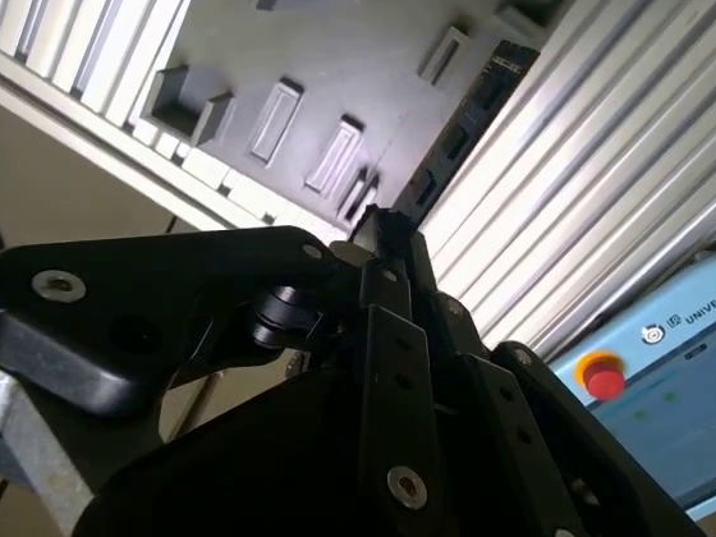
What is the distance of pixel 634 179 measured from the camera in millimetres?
355

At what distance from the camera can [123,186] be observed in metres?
0.39

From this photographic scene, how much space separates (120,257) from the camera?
83 mm

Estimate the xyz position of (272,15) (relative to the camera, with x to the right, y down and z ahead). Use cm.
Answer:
(-5.4, -16.1, 32.3)

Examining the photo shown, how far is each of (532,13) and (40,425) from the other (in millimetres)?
332

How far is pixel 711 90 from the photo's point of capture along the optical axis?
0.33 meters

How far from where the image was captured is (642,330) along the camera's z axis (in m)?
0.37

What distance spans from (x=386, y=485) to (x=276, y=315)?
51mm

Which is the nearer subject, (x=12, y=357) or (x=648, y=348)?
(x=12, y=357)

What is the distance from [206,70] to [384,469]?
1.103 ft

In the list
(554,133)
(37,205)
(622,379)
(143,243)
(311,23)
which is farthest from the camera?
(37,205)

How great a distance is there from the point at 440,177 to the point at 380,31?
0.21 metres

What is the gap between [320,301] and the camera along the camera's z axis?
10.7cm

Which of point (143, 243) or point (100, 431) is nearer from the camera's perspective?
point (100, 431)

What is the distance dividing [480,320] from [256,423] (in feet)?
1.19

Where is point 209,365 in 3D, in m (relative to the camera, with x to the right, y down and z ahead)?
(-0.029, 0.019, 0.098)

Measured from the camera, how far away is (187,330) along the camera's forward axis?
0.08m

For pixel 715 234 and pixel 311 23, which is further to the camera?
pixel 715 234

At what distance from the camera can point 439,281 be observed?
0.40 m

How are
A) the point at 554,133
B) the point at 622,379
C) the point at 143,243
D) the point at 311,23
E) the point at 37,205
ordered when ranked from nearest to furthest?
the point at 143,243 → the point at 311,23 → the point at 554,133 → the point at 622,379 → the point at 37,205

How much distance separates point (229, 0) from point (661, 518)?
346mm

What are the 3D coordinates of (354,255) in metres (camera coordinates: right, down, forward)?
(-0.001, -0.003, 0.130)

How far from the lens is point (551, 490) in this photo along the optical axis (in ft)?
0.23
